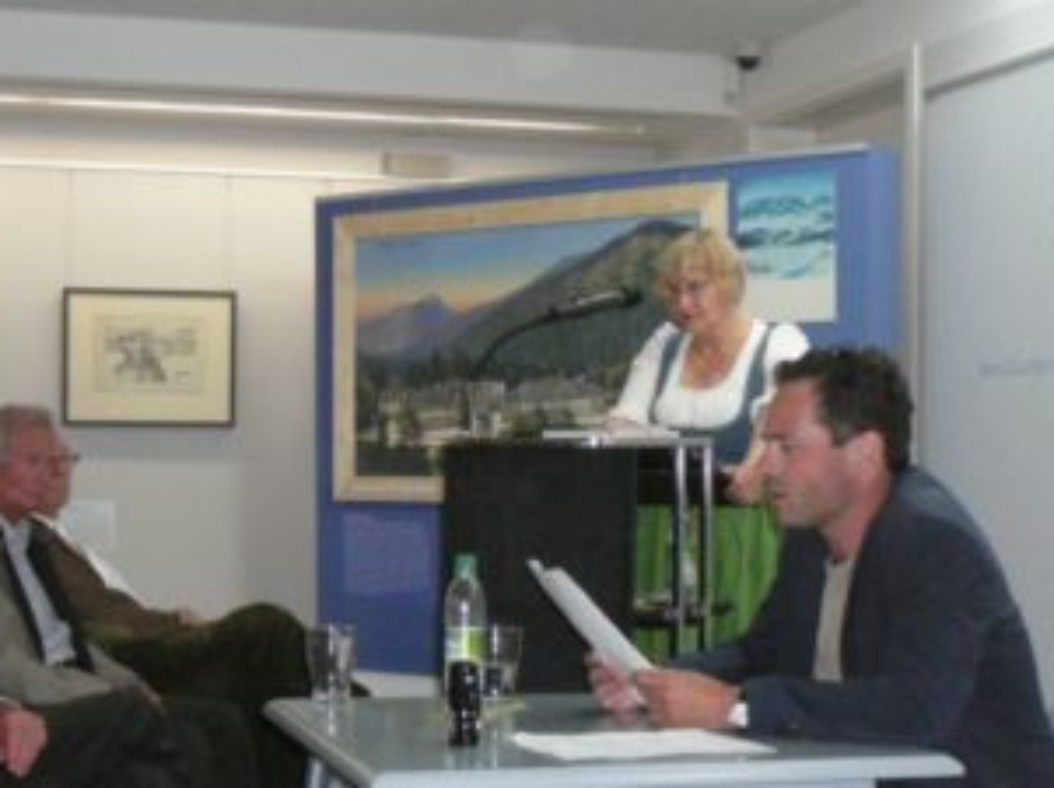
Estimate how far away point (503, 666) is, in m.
3.159
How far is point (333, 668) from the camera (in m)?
3.139
